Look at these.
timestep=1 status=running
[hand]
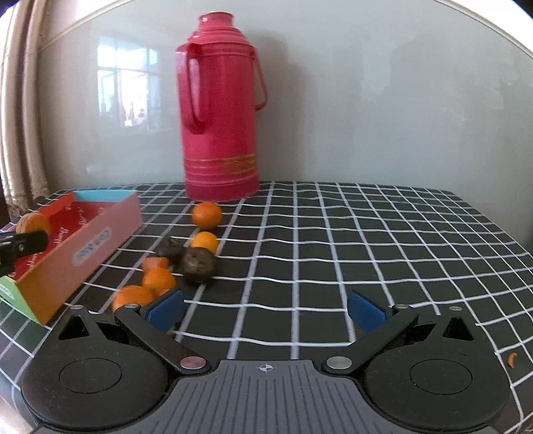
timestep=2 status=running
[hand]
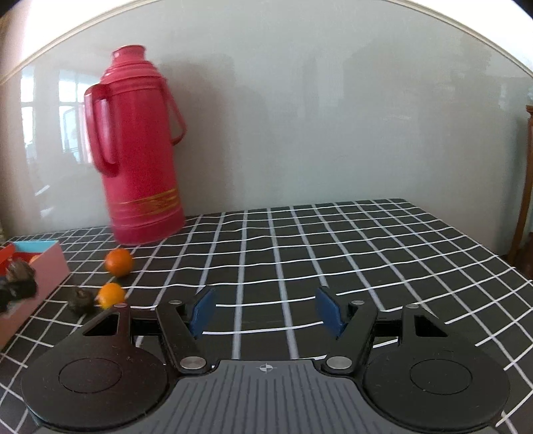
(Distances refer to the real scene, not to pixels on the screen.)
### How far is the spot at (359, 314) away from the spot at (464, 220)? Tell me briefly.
About 0.762m.

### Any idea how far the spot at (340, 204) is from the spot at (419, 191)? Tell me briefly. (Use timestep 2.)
It comes to 0.236m.

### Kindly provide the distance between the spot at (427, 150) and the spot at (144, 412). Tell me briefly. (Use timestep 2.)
About 0.683m, straight-line.

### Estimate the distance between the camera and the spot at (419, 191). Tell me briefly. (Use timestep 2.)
Looks like 0.542m.

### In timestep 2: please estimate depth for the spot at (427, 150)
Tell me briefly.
Approximately 0.507m.

